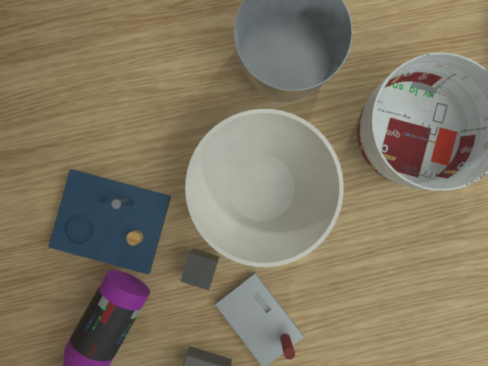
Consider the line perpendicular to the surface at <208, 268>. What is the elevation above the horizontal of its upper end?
90°.

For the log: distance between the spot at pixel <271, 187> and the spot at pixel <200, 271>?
11.1cm.

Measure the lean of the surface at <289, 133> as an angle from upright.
26°.

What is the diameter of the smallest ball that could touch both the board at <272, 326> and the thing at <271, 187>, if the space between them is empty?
3.7cm.

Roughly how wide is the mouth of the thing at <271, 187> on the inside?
13.1cm.

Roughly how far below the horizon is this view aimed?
89°.

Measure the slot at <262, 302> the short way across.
0.6cm.

